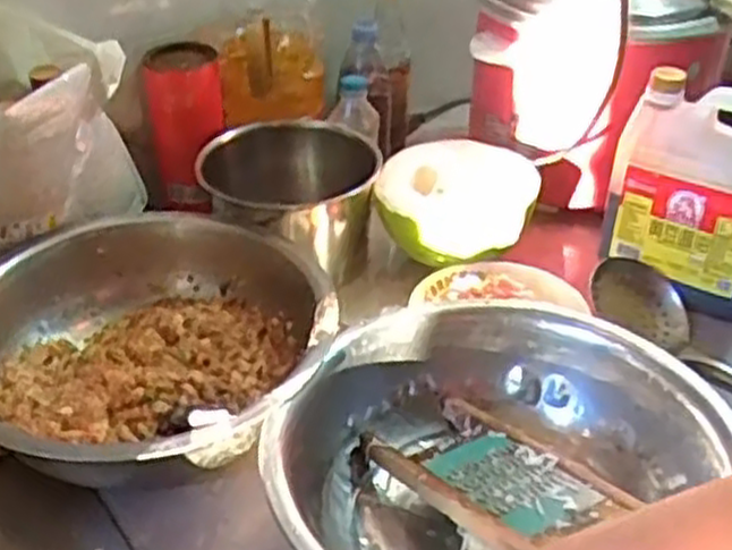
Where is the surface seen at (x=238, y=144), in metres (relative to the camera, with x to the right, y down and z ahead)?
(-0.144, -0.146, 0.990)

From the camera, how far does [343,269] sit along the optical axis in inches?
39.39

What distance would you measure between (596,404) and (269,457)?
0.984ft

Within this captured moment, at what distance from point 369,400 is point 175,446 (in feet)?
0.64

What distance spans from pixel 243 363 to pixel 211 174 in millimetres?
288

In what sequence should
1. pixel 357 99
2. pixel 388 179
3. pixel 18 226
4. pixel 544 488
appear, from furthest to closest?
1. pixel 357 99
2. pixel 388 179
3. pixel 18 226
4. pixel 544 488

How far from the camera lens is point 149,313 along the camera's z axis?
0.89 m

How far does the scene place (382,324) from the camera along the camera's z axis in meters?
0.76

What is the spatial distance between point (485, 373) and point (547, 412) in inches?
2.48

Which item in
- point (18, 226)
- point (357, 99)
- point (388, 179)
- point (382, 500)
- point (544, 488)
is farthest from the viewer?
point (357, 99)

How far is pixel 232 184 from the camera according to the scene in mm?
1032

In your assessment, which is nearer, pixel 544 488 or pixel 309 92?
pixel 544 488

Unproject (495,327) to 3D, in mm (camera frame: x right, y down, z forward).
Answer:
(114, 46, 785)

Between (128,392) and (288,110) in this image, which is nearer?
(128,392)

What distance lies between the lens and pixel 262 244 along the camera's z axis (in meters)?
0.89

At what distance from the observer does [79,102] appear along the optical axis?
879 mm

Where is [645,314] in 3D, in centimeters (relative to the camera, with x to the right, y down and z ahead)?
(28.3, 4.1, 91.9)

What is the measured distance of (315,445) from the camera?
70.4 centimetres

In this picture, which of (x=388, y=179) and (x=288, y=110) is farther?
(x=288, y=110)

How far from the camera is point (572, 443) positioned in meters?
0.75

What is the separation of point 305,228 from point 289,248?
120 mm

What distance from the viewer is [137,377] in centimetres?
77.8

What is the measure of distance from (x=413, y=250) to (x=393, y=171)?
89 millimetres
